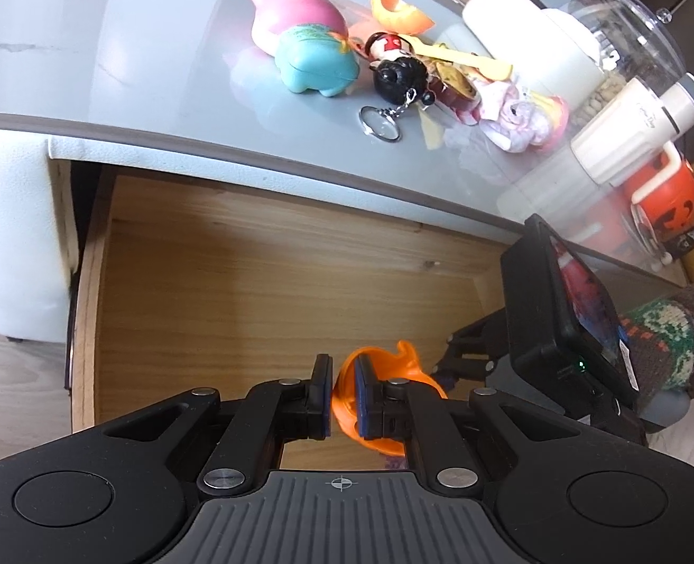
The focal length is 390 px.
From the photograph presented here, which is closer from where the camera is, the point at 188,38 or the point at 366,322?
the point at 188,38

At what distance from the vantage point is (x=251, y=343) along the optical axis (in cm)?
27.9

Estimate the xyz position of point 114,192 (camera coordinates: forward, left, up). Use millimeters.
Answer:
(203, 138, 53)

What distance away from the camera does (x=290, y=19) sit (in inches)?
5.86

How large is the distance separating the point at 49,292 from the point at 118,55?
0.484ft

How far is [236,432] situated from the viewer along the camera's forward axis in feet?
0.244

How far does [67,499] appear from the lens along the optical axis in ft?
0.149

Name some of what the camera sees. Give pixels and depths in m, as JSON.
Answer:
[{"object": "tabletop", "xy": [127, 67], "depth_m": 0.123}]

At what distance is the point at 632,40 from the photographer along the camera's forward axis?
0.416m

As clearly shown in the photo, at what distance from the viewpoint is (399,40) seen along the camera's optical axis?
0.204 meters

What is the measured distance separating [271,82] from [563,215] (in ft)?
0.807

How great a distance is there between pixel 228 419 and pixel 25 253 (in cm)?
15.7

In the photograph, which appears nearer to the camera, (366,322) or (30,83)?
(30,83)

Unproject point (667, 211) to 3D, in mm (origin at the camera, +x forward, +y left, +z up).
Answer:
(459, -499, 104)

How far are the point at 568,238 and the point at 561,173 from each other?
110mm

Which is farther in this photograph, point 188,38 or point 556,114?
point 556,114

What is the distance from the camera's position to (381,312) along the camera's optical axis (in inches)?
13.98

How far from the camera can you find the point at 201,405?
0.084 meters
